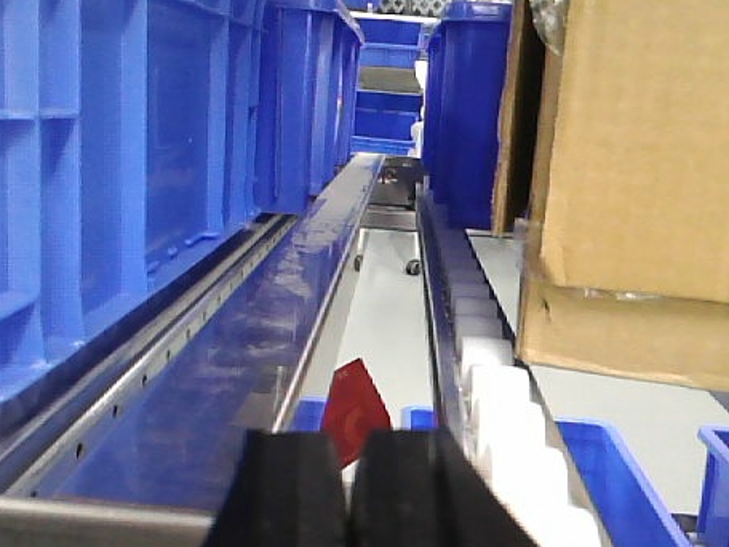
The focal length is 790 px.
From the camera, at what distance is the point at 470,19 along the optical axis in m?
0.591

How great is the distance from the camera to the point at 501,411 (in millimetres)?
281

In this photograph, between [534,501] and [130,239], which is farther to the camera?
[130,239]

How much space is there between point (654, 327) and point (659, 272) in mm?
25

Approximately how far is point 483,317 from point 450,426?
10.8 centimetres

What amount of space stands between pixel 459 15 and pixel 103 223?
1.236 ft

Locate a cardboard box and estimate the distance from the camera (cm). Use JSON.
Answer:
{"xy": [699, 107], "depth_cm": 27.4}

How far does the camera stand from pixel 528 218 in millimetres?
308

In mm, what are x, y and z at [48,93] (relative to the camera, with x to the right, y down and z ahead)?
(-102, -58, 253)

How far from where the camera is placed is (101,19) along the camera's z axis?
11.44 inches

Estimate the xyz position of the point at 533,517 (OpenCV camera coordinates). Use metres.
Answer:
(0.046, 0.067, 0.218)

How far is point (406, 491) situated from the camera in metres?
0.093

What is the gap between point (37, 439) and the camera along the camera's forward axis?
0.937 feet

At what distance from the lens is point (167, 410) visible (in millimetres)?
258

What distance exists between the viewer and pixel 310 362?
30.6 cm

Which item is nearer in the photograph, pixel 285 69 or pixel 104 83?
pixel 104 83

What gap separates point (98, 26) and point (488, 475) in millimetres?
210

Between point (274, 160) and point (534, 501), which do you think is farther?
point (274, 160)
